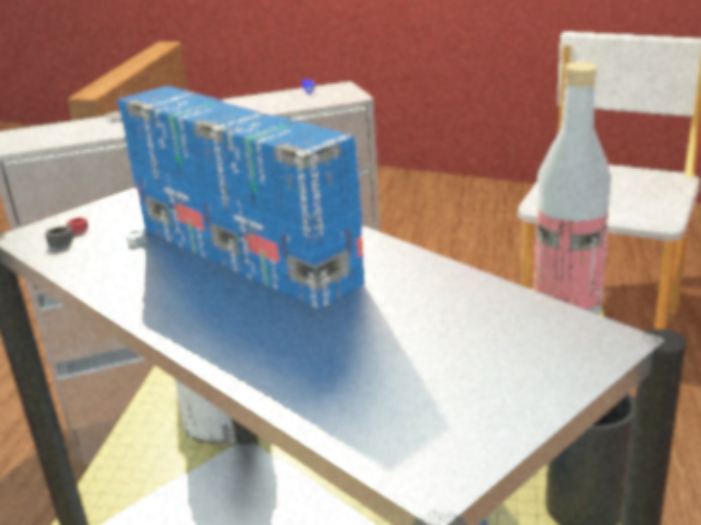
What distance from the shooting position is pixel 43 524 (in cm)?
198.7

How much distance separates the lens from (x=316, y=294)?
45.5cm

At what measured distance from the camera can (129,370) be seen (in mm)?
1991

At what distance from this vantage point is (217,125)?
0.47 metres

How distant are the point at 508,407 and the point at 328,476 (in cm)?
8.5

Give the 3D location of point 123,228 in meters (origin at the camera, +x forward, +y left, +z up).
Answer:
(0.575, 0.152, 0.022)

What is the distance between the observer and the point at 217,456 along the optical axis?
2.549ft

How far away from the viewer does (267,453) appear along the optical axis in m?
0.78

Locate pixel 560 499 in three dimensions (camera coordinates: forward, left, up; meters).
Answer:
(0.673, -0.171, -0.193)

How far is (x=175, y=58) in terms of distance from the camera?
2.77 meters

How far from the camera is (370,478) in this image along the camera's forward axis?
0.34 m

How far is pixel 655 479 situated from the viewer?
1.432 feet

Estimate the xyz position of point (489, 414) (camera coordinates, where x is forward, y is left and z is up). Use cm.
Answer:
(36.8, -6.1, -6.7)
